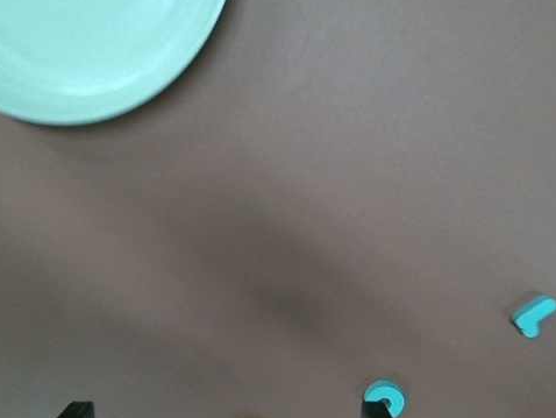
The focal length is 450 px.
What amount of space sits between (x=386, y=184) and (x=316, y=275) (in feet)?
0.226

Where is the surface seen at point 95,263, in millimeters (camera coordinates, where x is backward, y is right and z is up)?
(-284, -118, -35)

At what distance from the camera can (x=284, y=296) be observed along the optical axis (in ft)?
0.931

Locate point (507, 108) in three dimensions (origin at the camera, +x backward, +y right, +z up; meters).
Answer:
(-0.260, 0.128, 0.055)

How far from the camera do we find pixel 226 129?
0.266 meters

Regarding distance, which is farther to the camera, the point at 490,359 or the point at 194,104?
the point at 490,359

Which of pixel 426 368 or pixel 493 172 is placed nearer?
pixel 493 172

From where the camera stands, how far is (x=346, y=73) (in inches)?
10.21

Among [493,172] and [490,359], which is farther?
[490,359]

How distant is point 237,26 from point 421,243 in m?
0.165

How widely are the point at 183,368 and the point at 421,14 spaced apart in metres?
0.258

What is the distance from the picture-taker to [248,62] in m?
0.259

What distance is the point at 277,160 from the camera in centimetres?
26.9

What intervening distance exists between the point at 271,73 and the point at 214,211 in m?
0.086

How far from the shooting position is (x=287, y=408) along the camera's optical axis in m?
0.298

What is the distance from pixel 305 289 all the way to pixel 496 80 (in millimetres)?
161

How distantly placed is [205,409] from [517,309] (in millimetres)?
213

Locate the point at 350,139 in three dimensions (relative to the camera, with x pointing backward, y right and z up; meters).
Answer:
(-0.266, 0.042, 0.040)

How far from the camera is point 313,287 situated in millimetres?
282

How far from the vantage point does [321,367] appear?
0.291 metres

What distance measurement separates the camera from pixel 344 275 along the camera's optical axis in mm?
280
